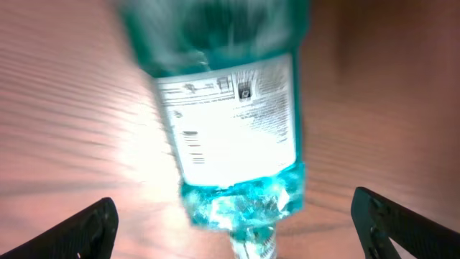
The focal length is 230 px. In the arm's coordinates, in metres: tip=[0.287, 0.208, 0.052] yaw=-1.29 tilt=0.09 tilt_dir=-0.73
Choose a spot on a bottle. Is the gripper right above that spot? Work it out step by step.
Bottle: pixel (216, 46)
Where the gripper would land: (223, 176)
Gap right in the picture ≈ -0.003 m
Gap up in the picture ≈ 0.064 m
Picture right, in the arm's axes = (cos(yaw), sin(yaw)) = (cos(-1.29), sin(-1.29)) = (0.277, -0.961)
Picture up, in the arm's axes = (-sin(yaw), cos(yaw)) = (0.961, 0.277)
Move = gap right × picture right + gap up × picture up = -0.003 × (0.277, -0.961) + 0.064 × (0.961, 0.277) = (0.061, 0.021) m
Goal = tip + move = (0.287, 0.208) + (0.061, 0.021) = (0.348, 0.229) m
Distance to move = √(0.061² + 0.021²) = 0.065 m
Lined up (within 0.02 m)? 0.065 ≥ 0.02, so no
